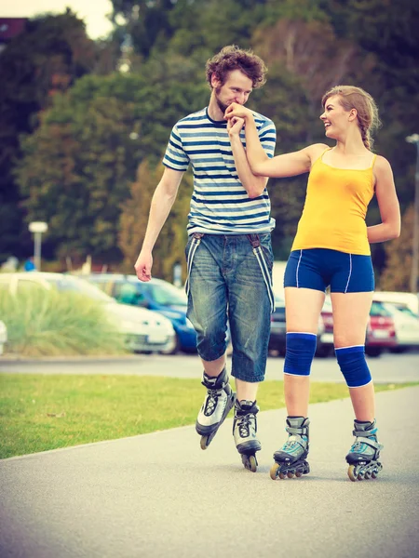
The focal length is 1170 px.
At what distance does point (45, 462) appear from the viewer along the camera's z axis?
6383 mm

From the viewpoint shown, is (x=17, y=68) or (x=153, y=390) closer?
(x=153, y=390)

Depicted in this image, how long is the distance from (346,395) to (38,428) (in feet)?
15.8

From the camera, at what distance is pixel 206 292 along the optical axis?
6.29 m

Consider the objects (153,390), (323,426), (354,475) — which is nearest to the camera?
(354,475)

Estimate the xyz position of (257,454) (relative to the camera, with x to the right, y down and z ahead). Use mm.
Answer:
(287, 1051, 7023)

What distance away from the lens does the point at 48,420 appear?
8.82 meters

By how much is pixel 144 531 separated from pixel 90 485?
1.12 meters

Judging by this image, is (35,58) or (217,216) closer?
(217,216)

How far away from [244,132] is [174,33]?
64.8 m

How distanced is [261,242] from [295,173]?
18.2 inches

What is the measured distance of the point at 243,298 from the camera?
20.7 ft

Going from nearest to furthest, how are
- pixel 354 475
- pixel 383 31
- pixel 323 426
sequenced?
1. pixel 354 475
2. pixel 323 426
3. pixel 383 31

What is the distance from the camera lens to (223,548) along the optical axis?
425 centimetres

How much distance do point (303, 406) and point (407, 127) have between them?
166 ft

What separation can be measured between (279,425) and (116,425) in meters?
1.21

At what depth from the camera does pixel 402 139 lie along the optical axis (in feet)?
181

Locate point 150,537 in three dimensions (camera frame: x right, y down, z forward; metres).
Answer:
(-0.22, 0.97, 4.43)

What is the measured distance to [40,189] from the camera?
59344 millimetres

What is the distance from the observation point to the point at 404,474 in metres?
6.27

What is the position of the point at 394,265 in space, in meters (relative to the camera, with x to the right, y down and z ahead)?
(7.66, -0.56, 48.62)

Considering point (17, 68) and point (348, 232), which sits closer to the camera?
point (348, 232)

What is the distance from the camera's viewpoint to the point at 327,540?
4434 mm
